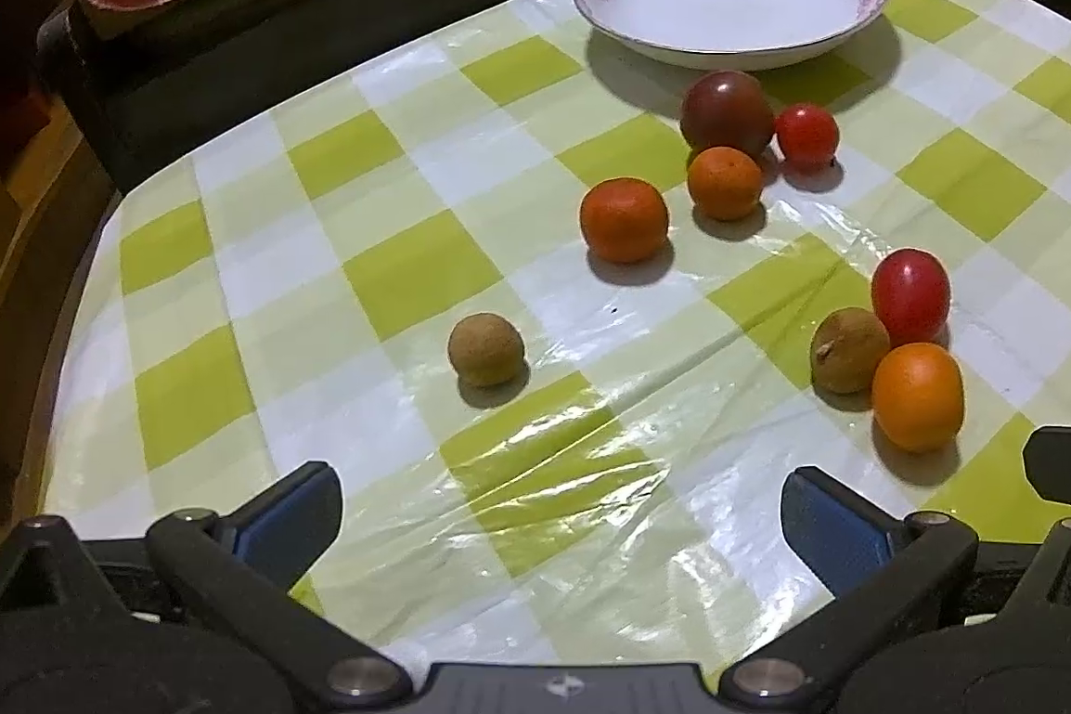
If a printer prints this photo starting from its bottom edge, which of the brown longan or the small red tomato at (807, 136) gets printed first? the brown longan
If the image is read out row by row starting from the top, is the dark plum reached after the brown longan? no
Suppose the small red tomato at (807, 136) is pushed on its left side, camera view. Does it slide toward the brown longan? no
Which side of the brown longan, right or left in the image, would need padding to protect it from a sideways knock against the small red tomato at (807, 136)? right
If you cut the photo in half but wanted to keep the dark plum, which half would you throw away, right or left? left
